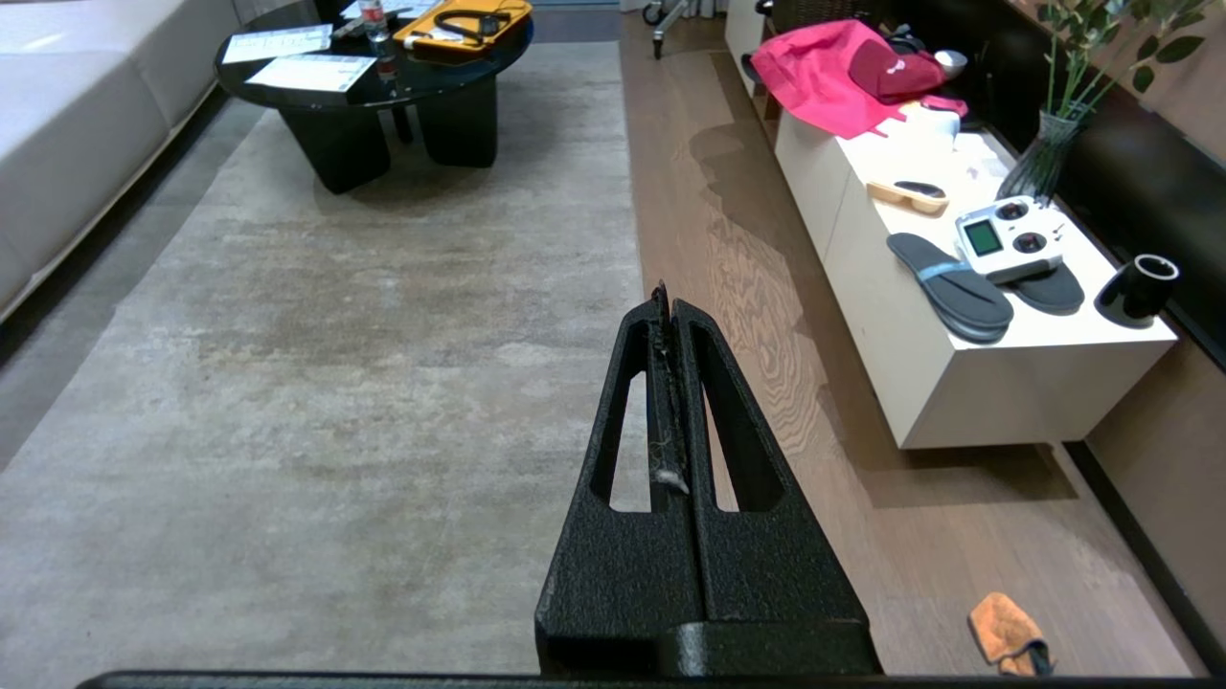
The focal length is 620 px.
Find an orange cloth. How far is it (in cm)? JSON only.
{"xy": [1005, 633], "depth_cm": 105.6}
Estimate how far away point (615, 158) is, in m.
2.179
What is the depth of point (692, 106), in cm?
243.8
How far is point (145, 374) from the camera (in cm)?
152.7
